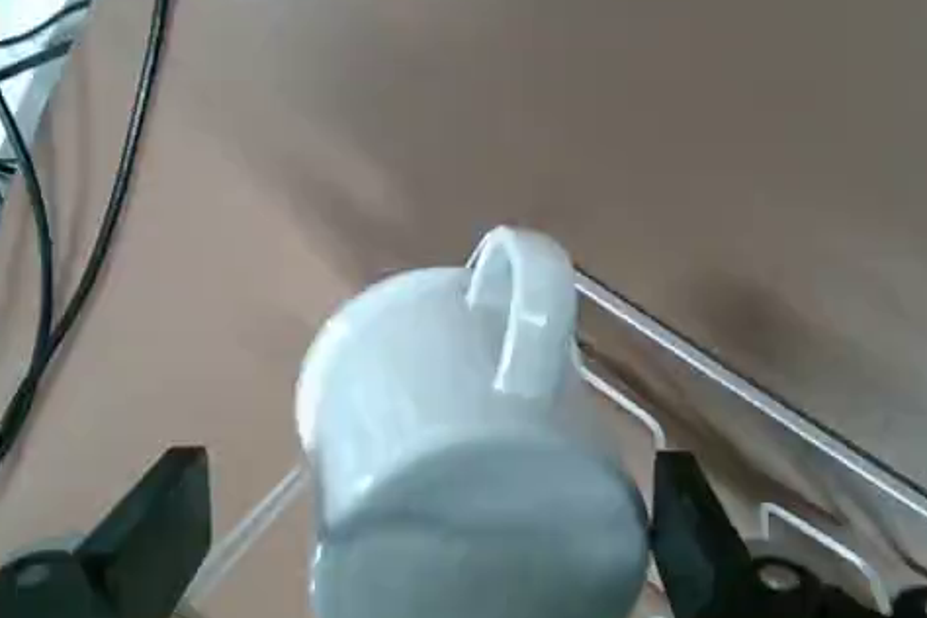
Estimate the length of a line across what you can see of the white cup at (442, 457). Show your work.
Real size ≈ 5.5 cm
Opposite edges: (313, 468), (609, 445)
Size in the image = √((609 - 313)² + (468 - 445)²) = 297 px
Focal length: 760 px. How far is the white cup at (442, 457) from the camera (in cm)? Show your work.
Depth = focal length · real size / size in the image = 760 · 5.5 / 297 = 14.1 cm
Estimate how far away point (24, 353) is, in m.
0.380
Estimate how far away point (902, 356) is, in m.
0.268
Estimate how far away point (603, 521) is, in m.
0.132
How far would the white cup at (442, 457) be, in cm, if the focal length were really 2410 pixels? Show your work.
Depth = focal length · real size / size in the image = 2410 · 5.5 / 297 = 44.6 cm
